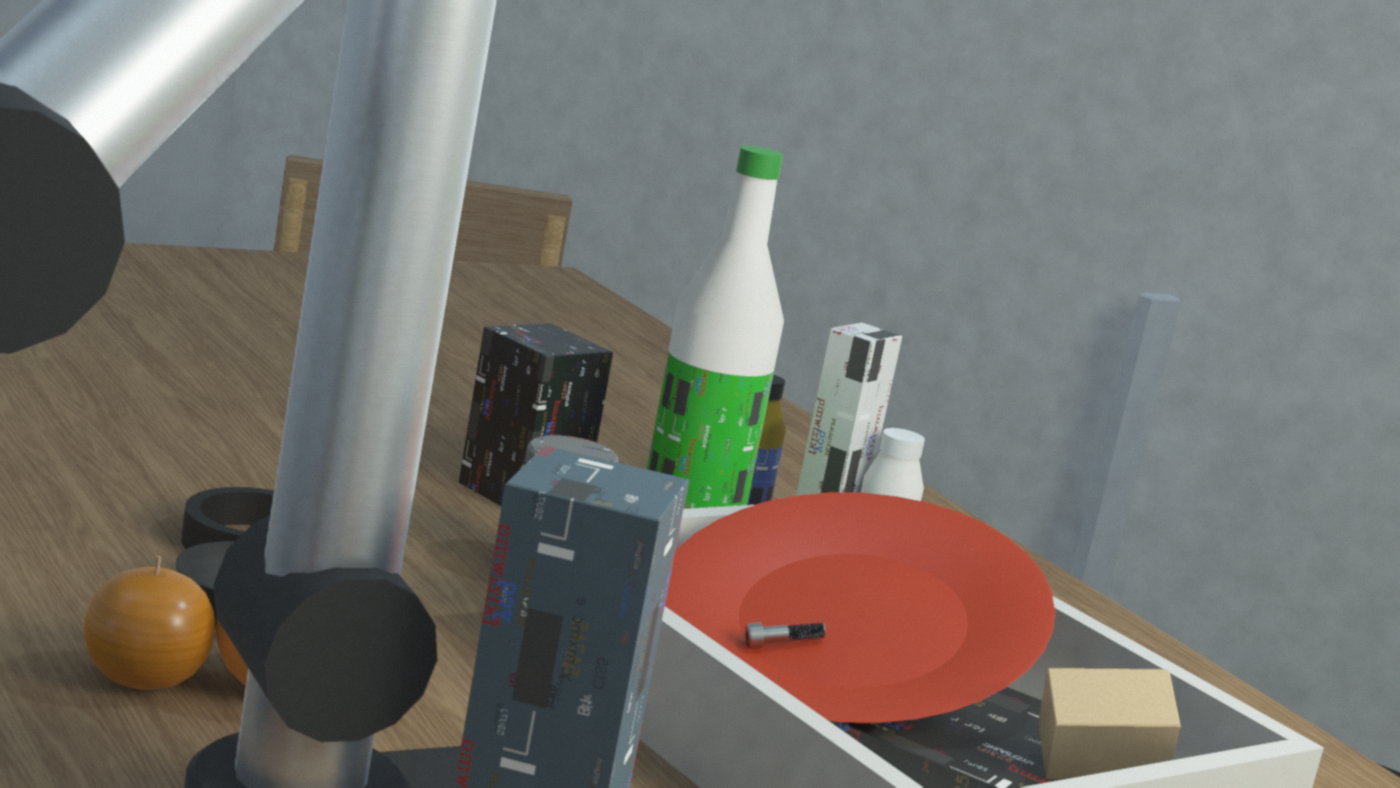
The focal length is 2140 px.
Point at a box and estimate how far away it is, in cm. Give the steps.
Pixel: (1106, 720)
Endpoints: (1038, 723), (1179, 723)
Size in pixels = 1179 − 1038 = 141 px
True size ≈ 7.8 cm
Depth = focal length × true size / size in pixels = 2140 × 7.8 / 141 = 118.4 cm
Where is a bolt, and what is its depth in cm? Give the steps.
Pixel: (781, 633)
Endpoints: (745, 636), (824, 627)
Size in pixels = √((824 − 745)² + (636 − 627)²) = 80 px
True size ≈ 5.0 cm
Depth = focal length × true size / size in pixels = 2140 × 5.0 / 80 = 133.8 cm
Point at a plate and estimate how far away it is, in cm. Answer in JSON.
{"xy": [877, 598], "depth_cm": 133.8}
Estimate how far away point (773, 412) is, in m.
1.60
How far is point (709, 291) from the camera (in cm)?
148.0
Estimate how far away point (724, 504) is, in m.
1.51
